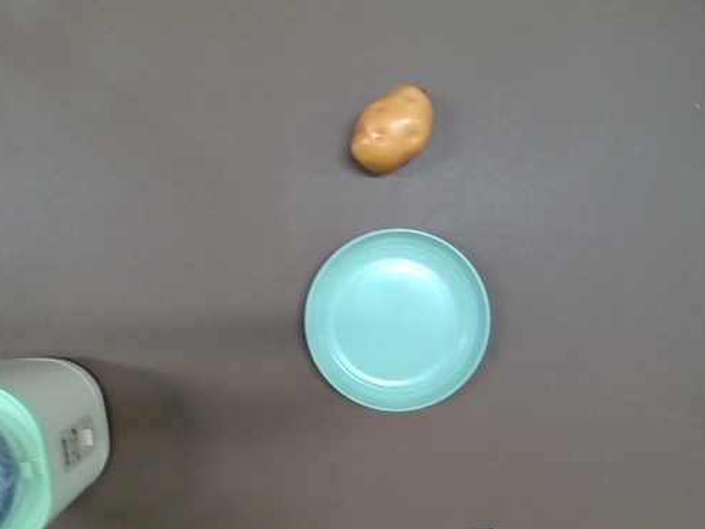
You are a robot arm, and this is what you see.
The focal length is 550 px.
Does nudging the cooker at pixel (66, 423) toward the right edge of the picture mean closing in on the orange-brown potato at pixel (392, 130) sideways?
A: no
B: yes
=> B
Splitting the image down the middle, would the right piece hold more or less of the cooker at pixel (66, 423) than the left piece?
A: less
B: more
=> A
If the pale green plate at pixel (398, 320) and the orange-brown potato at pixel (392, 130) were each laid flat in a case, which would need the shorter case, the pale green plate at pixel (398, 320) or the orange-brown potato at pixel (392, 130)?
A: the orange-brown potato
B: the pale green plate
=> A
